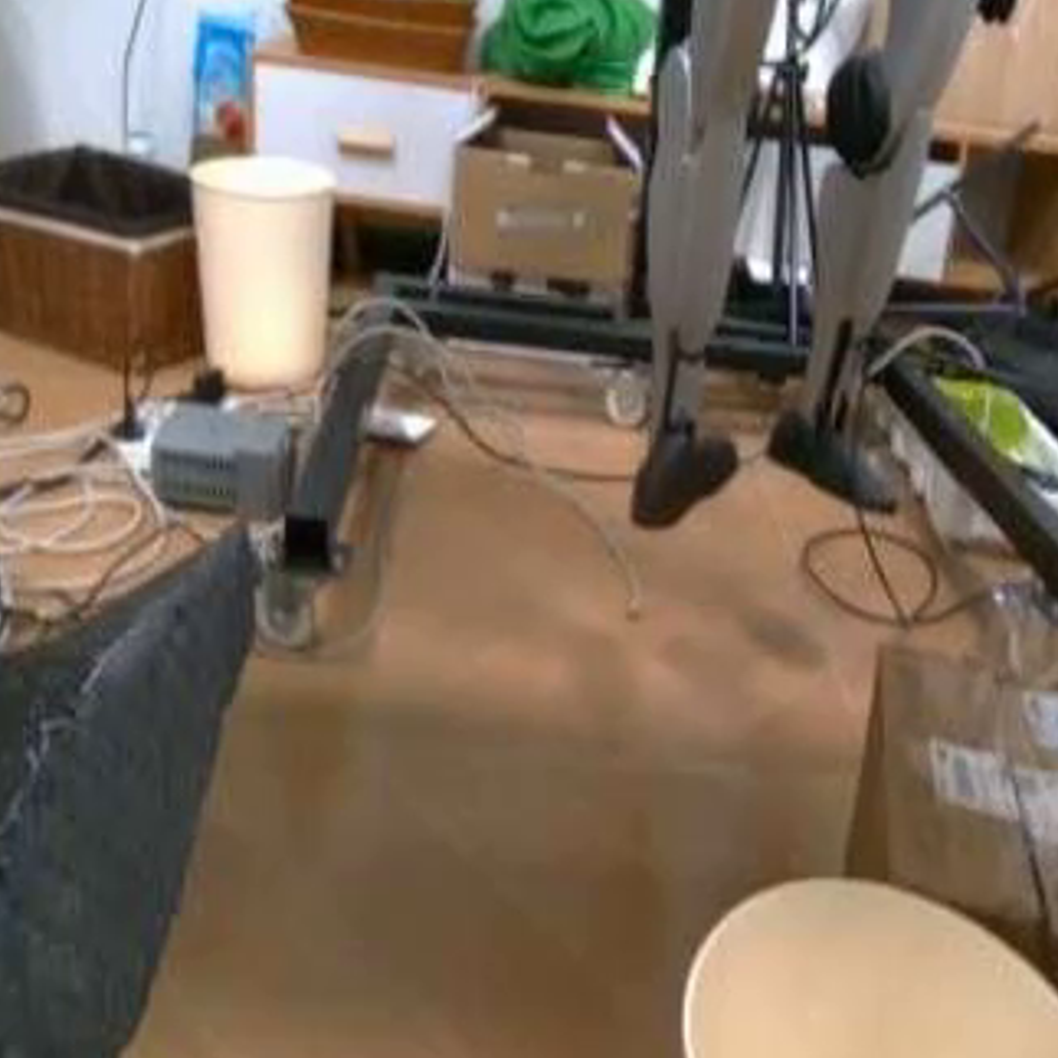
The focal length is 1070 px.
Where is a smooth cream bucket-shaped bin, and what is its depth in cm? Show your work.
Pixel: (260, 204)
Endpoints: (201, 271), (329, 271)
Size in pixels = 329 - 201 = 128 px
Actual size ≈ 21.4 cm
Distance from the camera = focal length × actual size / size in pixels = 1070 × 21.4 / 128 = 178.9 cm
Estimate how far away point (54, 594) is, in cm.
130.8
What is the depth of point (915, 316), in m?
2.078
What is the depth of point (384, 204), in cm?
228.1
